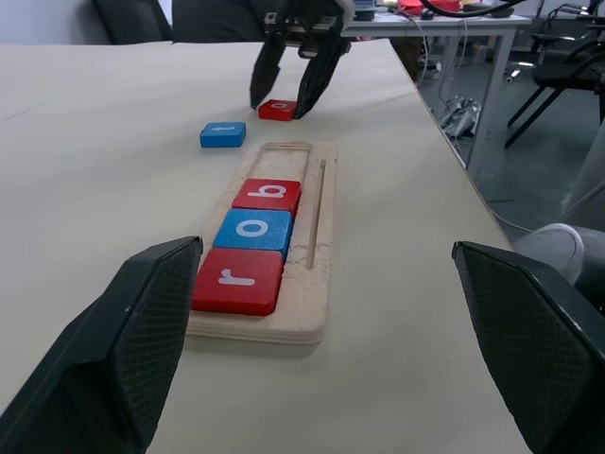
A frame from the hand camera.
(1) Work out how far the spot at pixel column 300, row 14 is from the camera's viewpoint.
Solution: approx. 0.295 meters
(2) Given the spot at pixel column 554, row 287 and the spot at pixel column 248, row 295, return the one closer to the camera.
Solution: the spot at pixel column 554, row 287
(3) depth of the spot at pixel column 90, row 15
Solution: approx. 1.064 meters
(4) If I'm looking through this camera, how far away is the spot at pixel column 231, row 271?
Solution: approx. 0.134 meters
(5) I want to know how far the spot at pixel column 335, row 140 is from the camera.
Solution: approx. 0.270 meters
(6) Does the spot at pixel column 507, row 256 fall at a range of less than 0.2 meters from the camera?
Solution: yes
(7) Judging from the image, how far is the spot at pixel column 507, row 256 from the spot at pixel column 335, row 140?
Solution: approx. 0.203 meters
